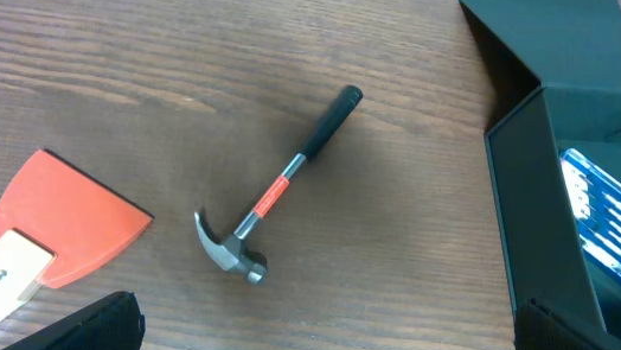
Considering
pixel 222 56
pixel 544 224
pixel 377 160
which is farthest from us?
pixel 222 56

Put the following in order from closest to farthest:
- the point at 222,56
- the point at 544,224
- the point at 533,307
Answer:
the point at 533,307, the point at 544,224, the point at 222,56

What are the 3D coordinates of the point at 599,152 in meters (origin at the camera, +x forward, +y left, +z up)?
(0.344, -0.270, 0.021)

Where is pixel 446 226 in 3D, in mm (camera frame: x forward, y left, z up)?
(305, -110, -41)

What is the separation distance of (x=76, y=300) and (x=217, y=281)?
0.090 meters

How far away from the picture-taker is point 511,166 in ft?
0.981

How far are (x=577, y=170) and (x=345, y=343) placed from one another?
0.245 meters

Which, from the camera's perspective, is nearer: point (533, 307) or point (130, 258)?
point (533, 307)

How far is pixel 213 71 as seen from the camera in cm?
33.5

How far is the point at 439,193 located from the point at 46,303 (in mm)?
292

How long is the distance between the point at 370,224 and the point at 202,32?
0.736 feet

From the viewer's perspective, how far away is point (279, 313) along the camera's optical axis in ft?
0.879

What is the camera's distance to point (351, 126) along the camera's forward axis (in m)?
0.329

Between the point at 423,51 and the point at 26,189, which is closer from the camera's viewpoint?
the point at 26,189

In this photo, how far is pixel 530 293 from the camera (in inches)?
10.54

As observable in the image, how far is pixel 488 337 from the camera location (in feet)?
0.906

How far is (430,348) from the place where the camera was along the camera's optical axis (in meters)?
0.269

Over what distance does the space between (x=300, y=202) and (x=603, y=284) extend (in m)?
0.256

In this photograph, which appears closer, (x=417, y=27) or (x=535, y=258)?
(x=535, y=258)

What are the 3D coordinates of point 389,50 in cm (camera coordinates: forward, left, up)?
(36.4, -7.5, 11.8)

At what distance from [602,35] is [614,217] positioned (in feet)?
0.621

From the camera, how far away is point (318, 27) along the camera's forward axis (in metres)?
0.364

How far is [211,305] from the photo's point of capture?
266 millimetres
